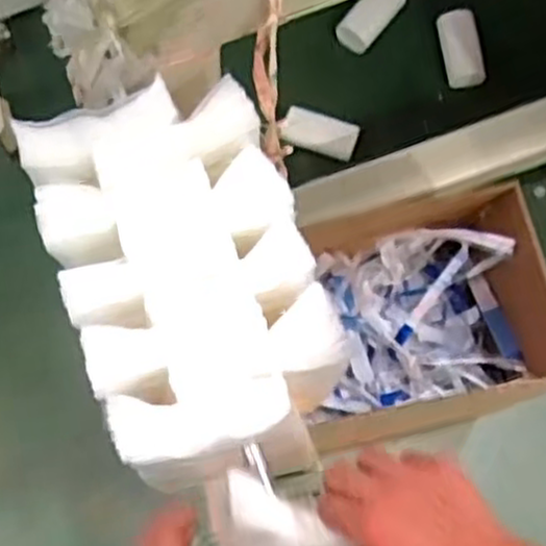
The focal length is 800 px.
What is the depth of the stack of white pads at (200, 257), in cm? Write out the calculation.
Edge pixels: (153, 80), (287, 476)
Real span ~ 29.8 cm
Span in the image = sqrt((287 - 153)**2 + (476 - 80)**2) = 418 px
Depth = focal length * real span / span in the image = 800 * 29.8 / 418 = 57.0 cm
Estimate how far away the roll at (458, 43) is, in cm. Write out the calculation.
Edge pixels: (452, 9), (469, 87)
Real span ~ 14.7 cm
Span in the image = sqrt((469 - 452)**2 + (87 - 9)**2) = 80 px
Depth = focal length * real span / span in the image = 800 * 14.7 / 80 = 147.0 cm
